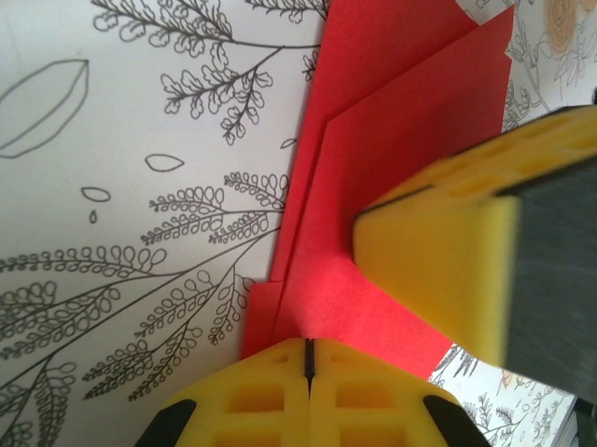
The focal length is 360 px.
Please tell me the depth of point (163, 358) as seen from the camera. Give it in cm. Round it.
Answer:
7
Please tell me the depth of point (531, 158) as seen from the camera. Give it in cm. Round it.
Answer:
7
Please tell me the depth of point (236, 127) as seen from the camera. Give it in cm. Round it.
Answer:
8
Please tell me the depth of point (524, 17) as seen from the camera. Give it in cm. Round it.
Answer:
15
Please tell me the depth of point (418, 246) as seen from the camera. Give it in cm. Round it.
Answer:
8
